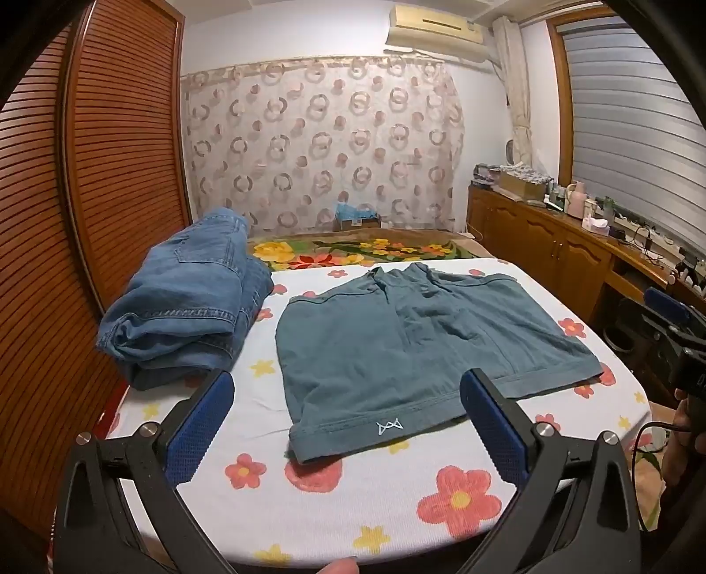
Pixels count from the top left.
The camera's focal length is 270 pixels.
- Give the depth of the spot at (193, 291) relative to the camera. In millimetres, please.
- 254 millimetres
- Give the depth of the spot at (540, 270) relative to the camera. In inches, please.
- 52.4 inches
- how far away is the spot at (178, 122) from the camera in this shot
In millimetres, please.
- 860 millimetres
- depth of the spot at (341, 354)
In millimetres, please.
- 296 millimetres
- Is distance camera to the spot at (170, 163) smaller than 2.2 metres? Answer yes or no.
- yes
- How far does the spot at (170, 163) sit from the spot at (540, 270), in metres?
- 2.014 metres
